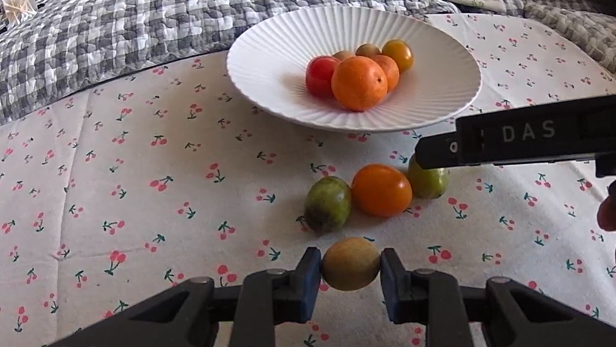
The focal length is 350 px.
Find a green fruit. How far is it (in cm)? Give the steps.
Pixel: (328, 203)
Opposite edges: (326, 232), (329, 176)
Apparent size = √((329 - 326)² + (232 - 176)²) = 56 px
True size ≈ 3.3 cm
Depth = focal length · true size / apparent size = 350 · 3.3 / 56 = 20.6 cm
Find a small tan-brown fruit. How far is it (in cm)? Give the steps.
Pixel: (350, 270)
Opposite edges: (350, 237), (350, 291)
Apparent size = 291 - 237 = 54 px
True size ≈ 2.3 cm
Depth = focal length · true size / apparent size = 350 · 2.3 / 54 = 14.9 cm
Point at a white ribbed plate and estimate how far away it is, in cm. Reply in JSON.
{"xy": [271, 70], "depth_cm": 28.4}
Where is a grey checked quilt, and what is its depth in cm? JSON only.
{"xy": [122, 13], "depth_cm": 30.7}
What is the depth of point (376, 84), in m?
0.247
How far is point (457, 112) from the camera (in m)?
0.225
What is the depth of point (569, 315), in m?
0.067
